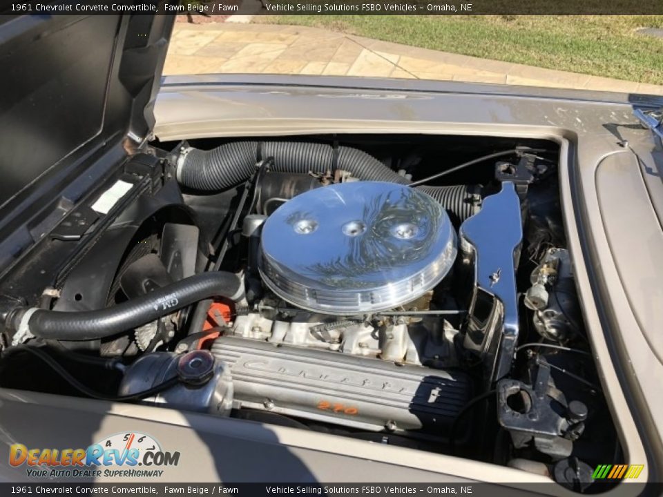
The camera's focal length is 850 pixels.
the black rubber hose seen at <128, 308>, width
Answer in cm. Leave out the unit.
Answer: 5.2
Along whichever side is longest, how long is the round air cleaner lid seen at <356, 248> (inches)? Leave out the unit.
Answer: 16.0
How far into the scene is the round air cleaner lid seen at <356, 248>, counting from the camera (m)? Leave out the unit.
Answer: 1.763
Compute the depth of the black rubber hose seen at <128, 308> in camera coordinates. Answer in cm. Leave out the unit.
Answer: 161.3
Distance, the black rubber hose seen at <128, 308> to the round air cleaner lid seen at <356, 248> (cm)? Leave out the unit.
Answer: 47.8
